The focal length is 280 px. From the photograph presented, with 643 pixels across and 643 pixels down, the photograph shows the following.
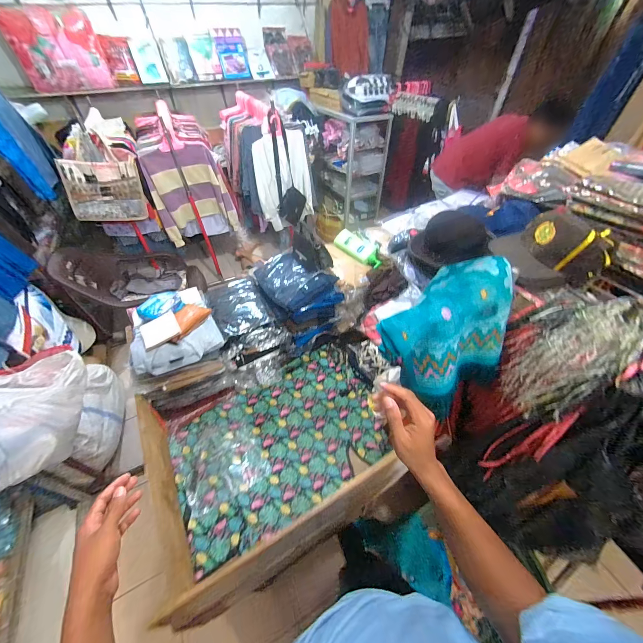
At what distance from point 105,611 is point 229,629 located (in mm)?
1056

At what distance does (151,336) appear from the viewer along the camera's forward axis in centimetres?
87.2

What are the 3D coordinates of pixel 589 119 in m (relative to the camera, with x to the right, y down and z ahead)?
(1.315, -0.994, 1.360)

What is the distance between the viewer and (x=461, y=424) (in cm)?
93.3

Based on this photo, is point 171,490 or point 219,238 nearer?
point 171,490

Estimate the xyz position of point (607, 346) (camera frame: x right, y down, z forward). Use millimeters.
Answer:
(532, 46, 515)

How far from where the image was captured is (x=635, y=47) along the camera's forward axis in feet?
3.85

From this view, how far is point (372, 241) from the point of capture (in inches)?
43.42

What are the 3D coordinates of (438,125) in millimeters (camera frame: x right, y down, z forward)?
(961, -1610, 2272)

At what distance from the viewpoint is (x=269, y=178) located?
6.900 feet

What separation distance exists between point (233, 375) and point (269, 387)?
5.68 inches

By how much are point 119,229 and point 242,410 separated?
1636mm

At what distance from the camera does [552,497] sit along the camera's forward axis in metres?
0.69

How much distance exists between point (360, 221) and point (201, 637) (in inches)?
114.60

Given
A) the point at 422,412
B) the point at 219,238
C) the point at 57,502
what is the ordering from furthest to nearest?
the point at 219,238 → the point at 57,502 → the point at 422,412

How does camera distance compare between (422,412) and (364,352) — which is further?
(364,352)

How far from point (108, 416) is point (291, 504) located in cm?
114.3

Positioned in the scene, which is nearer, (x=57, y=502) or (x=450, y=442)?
(x=450, y=442)

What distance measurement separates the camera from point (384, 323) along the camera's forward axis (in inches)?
24.38

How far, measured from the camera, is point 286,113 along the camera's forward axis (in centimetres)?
238.7

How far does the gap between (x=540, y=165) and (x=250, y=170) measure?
1772 millimetres

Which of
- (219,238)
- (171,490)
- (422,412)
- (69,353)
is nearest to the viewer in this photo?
(422,412)

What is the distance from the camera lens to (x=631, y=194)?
0.61 metres
